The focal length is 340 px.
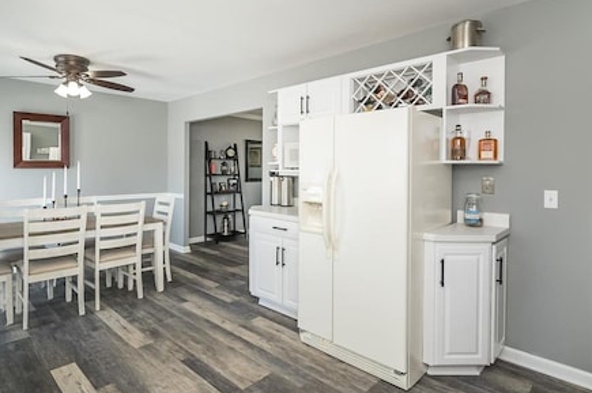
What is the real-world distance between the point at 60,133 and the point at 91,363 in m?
3.61

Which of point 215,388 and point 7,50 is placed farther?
point 7,50

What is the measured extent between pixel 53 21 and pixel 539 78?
3.65 m

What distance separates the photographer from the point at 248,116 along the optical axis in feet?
22.2

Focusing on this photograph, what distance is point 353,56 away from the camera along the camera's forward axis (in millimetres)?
3307

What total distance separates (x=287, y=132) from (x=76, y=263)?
94.1 inches

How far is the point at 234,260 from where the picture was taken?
16.9ft

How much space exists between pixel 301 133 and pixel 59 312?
2825 mm

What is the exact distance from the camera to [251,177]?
283 inches

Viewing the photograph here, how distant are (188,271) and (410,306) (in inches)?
126

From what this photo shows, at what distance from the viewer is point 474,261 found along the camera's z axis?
2.28 metres

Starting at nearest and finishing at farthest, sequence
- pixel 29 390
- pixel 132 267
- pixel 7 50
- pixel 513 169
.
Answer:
pixel 29 390
pixel 513 169
pixel 7 50
pixel 132 267

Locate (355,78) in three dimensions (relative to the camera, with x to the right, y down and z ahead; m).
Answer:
(0.53, -1.06, 2.99)

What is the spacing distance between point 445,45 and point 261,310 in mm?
2849

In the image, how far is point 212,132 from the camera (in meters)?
6.39

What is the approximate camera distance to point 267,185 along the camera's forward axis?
414 centimetres

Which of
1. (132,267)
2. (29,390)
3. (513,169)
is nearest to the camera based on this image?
(29,390)

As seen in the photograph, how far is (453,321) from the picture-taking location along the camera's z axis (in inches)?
91.2

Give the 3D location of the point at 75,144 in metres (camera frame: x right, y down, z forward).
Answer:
(-3.24, -0.77, 4.83)

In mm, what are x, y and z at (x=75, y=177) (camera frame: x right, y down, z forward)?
(-3245, -293, 4868)

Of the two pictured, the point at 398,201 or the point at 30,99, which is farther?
the point at 30,99

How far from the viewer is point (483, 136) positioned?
260cm

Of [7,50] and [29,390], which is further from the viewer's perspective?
[7,50]
